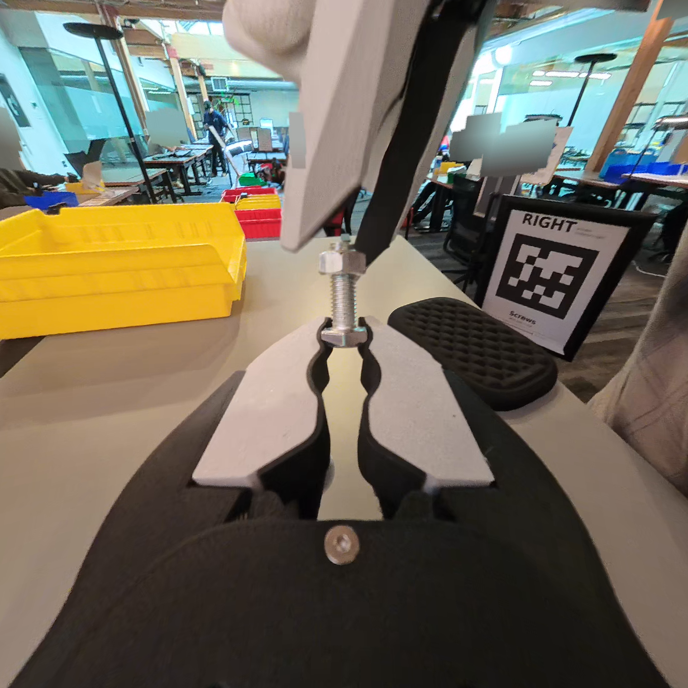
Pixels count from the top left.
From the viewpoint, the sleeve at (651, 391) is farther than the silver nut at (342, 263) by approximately 130 mm.
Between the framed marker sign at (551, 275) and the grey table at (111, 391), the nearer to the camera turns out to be the grey table.
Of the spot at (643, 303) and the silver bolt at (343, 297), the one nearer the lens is the silver bolt at (343, 297).
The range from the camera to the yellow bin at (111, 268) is 313 mm.
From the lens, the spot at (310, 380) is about 92 mm away.
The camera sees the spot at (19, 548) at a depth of 181 mm.
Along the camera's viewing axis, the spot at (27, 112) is 4927 mm out.
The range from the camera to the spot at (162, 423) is 256 mm.
